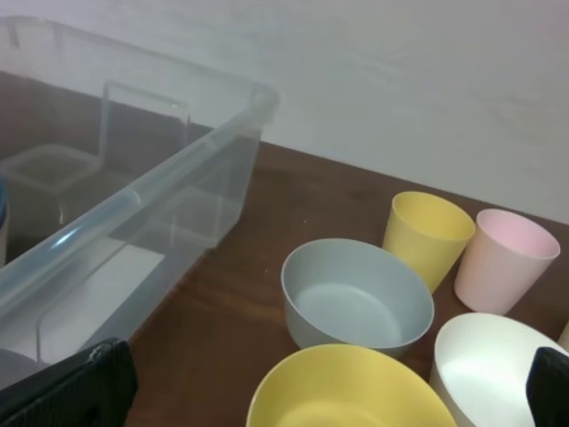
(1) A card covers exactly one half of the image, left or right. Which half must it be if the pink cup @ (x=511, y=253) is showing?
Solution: left
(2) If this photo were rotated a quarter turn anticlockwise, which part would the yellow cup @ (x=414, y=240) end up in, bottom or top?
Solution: top
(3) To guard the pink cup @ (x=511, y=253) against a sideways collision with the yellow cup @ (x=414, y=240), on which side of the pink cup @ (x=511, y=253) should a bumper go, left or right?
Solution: left
